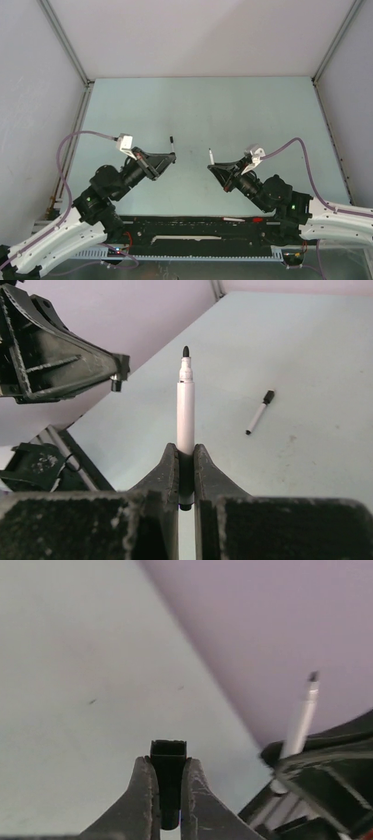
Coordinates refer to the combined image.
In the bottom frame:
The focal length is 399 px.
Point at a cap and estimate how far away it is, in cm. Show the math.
Location: (168, 753)
Edge pixels: (168, 740), (168, 829)
Size in pixels = 829 - 740 = 89 px
Actual size: about 3.1 cm
Distance from the camera = focal length * actual size / size in pixels = 399 * 3.1 / 89 = 13.9 cm
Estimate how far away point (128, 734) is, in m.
0.560
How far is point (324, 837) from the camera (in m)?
0.441
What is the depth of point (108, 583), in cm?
74.0
